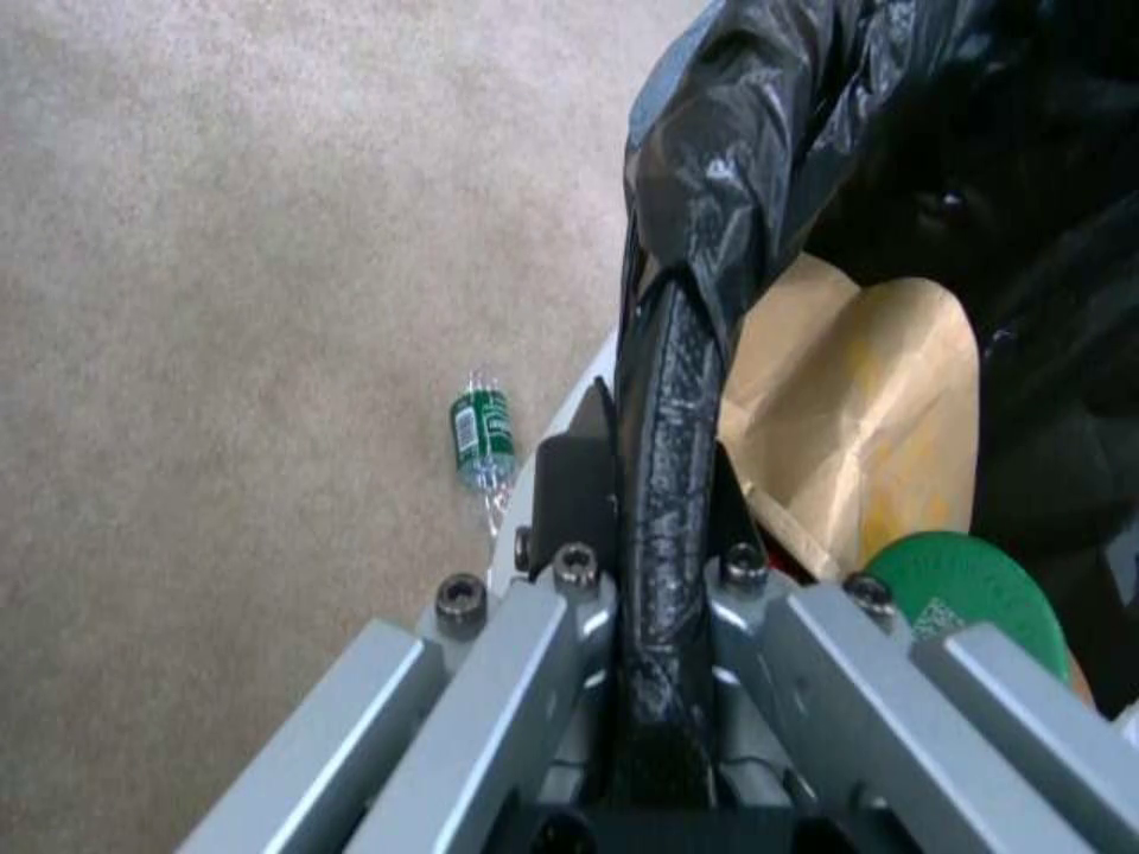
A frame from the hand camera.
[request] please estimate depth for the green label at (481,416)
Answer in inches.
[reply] 22.6in
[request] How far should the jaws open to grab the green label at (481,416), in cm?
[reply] 5.6cm
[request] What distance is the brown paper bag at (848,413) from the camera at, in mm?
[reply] 145mm
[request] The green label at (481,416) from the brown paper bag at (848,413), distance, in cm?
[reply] 45.6cm
